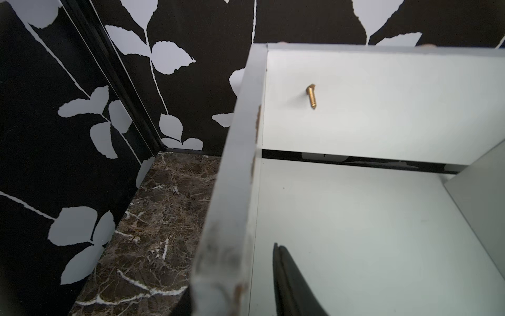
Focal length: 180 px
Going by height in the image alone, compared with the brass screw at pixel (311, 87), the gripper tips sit lower.
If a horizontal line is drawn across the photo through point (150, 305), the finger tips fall above it.
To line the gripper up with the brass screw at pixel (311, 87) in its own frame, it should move 4.1 centimeters right and 7.2 centimeters up.
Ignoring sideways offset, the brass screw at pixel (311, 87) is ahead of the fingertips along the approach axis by 5.9 centimeters.
